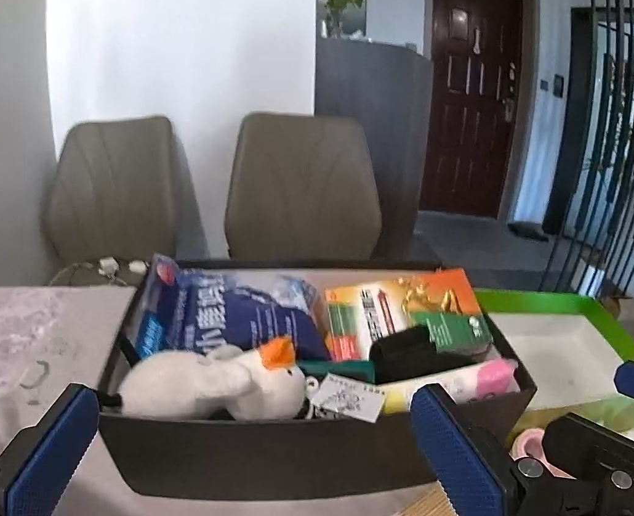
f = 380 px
The distance from the camera to pixel [447, 171] is 312cm.
The camera is separated from the black box at pixel [272, 454] by 22cm.
The estimated depth of pixel [309, 73] from the camera is 113cm.
